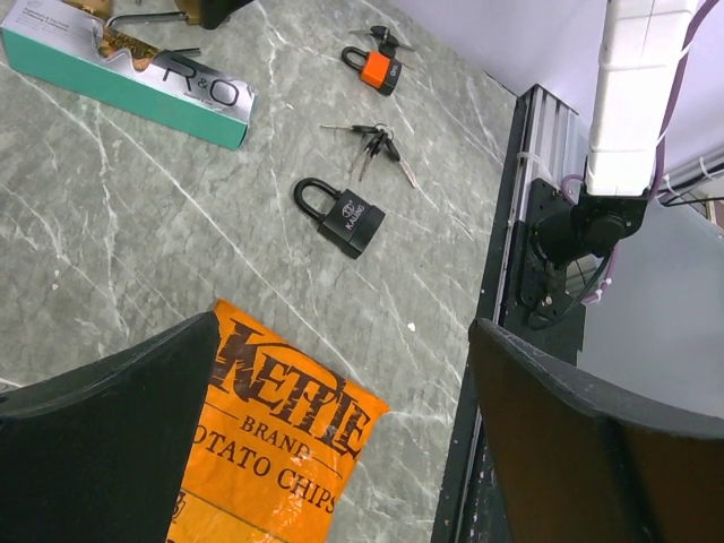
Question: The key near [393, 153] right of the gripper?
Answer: yes

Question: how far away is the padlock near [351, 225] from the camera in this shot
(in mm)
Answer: 421

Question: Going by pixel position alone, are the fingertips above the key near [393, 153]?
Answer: no

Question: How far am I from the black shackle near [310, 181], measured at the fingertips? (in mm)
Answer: 312

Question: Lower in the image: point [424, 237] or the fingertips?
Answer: the fingertips

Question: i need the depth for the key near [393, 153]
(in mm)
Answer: 496

